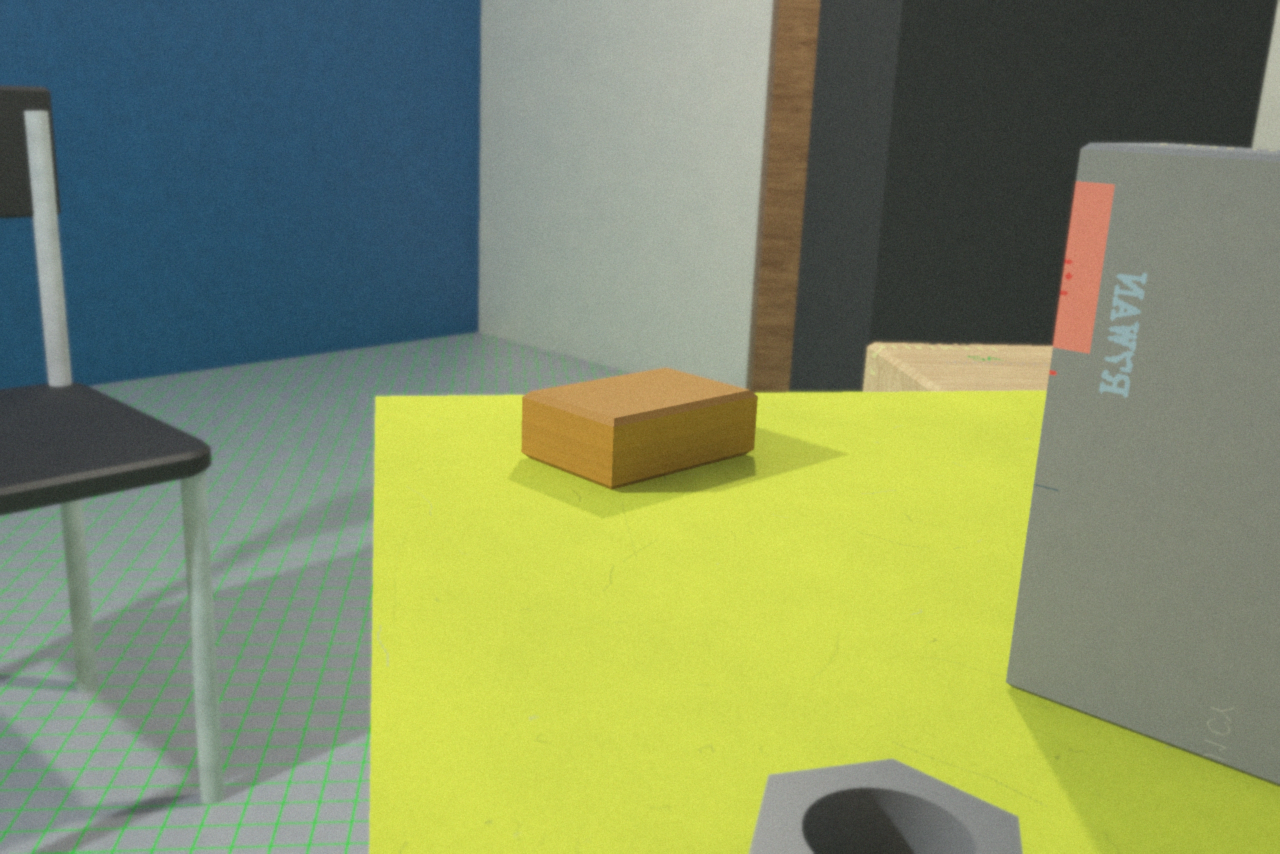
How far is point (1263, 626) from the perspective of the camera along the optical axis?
151mm

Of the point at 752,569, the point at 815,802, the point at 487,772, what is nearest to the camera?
the point at 815,802

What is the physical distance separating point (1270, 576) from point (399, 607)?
0.419 feet

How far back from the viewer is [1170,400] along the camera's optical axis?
154mm

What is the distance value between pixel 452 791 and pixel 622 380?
153mm

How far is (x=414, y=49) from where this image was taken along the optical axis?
3929mm

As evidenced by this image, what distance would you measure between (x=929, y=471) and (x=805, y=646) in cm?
10.5

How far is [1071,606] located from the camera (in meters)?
0.168

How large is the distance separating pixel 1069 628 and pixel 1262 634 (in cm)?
2.5

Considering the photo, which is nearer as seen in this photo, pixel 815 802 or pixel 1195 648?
pixel 815 802

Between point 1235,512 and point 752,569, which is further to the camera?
point 752,569

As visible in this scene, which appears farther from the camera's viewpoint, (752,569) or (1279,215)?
(752,569)

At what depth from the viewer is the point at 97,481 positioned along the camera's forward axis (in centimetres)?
127.5

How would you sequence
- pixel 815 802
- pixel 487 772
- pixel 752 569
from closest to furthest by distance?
pixel 815 802 → pixel 487 772 → pixel 752 569

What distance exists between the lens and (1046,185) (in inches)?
55.19

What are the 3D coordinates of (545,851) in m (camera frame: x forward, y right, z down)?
(0.134, -0.011, 0.048)

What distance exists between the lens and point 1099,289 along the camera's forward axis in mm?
157

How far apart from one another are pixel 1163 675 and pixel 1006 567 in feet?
0.208

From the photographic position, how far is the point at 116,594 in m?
2.057

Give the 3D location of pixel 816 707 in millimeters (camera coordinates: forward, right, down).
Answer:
(169, 25, 40)

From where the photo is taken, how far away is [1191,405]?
152 millimetres

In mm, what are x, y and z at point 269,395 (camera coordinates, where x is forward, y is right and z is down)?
(3386, -1058, -90)

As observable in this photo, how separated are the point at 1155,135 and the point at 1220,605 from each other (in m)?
1.405
